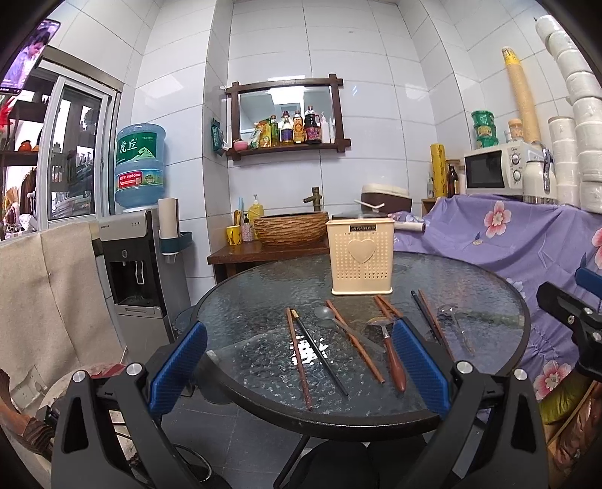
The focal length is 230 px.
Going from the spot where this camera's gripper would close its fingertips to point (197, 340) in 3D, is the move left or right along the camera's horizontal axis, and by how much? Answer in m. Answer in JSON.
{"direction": "left", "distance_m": 0.050}

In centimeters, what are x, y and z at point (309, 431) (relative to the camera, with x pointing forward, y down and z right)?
(17.8, 17.5, 0.9)

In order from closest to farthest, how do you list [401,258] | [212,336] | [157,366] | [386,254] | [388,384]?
[157,366]
[388,384]
[212,336]
[386,254]
[401,258]

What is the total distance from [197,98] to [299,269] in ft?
3.36

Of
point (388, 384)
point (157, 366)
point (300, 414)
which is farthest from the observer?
point (388, 384)

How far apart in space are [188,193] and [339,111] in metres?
1.06

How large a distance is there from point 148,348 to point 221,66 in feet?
5.72

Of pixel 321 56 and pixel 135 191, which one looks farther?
pixel 321 56

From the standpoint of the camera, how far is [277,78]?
124.4 centimetres

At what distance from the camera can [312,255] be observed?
0.90 metres

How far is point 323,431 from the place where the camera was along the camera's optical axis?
0.17 metres

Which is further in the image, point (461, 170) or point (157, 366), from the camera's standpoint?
point (461, 170)

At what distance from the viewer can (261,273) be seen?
717 mm

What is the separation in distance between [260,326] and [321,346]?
0.12m

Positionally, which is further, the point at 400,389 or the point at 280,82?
the point at 280,82

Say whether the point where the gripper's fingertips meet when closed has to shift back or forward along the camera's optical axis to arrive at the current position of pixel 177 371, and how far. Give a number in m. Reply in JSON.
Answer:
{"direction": "back", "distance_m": 0.053}

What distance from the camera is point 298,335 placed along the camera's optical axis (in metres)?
0.35

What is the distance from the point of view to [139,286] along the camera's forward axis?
2.781ft

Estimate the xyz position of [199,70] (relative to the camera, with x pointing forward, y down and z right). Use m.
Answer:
(0.865, -1.003, -0.547)

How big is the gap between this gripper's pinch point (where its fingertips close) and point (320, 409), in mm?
141

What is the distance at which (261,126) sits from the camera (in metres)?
1.25

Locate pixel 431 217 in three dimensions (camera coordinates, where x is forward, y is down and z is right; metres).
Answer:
(1.140, -0.204, 0.738)

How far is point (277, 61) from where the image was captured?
47.55 inches

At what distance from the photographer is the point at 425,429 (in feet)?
0.49

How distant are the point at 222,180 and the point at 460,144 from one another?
1522 mm

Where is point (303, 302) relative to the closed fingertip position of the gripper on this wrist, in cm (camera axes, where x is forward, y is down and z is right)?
(34.3, 6.6, 0.7)

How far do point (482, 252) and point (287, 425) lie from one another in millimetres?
916
